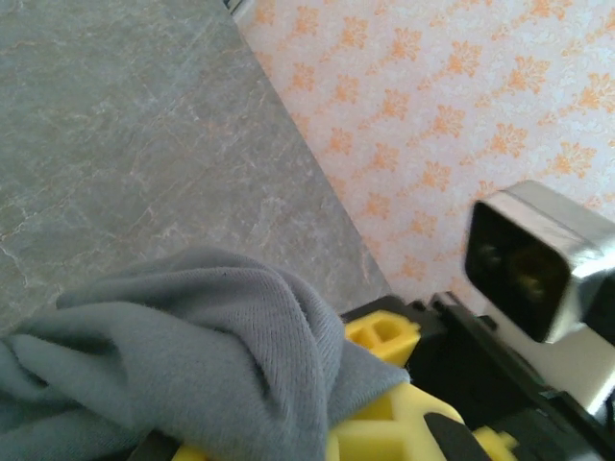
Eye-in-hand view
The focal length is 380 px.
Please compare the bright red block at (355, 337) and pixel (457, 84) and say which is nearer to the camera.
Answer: Not visible.
